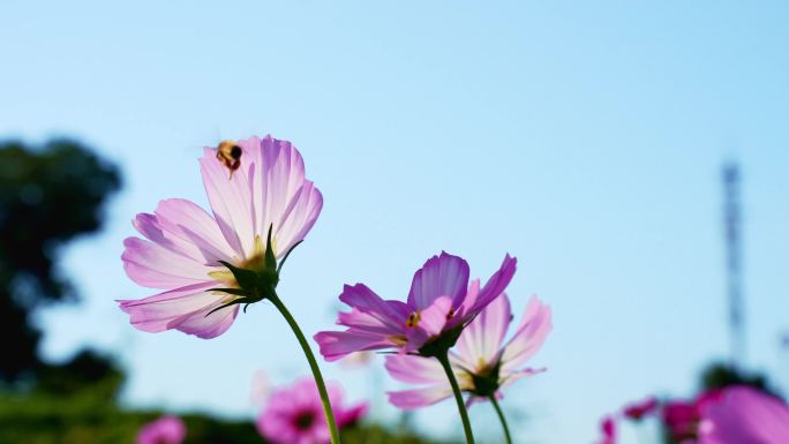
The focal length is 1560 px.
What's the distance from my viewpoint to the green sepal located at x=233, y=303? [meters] 0.459 meters.
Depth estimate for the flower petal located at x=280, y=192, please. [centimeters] 45.9 centimeters.
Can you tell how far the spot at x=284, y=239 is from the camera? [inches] 18.1 inches.
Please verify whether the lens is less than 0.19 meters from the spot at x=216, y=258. No.
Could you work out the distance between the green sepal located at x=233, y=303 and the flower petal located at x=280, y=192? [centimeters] 3.6 centimeters.
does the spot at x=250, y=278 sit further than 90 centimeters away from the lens No.
